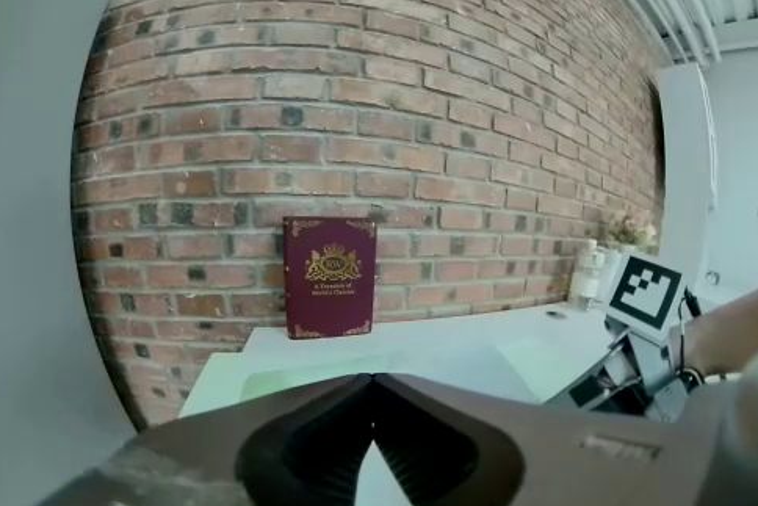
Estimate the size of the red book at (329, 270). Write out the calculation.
Real span ≈ 21.4 cm
Endpoints: (329, 218), (329, 336)
Apparent span = 336 - 218 = 118 px
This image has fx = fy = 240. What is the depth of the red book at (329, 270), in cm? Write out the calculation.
Distance = focal length · real span / apparent span = 240 · 21.4 / 118 = 43.5 cm
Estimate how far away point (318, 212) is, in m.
0.427
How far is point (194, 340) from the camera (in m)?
0.419
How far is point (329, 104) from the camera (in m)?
0.392
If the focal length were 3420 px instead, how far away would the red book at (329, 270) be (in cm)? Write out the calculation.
Distance = focal length · real span / apparent span = 3420 · 21.4 / 118 = 620.2 cm
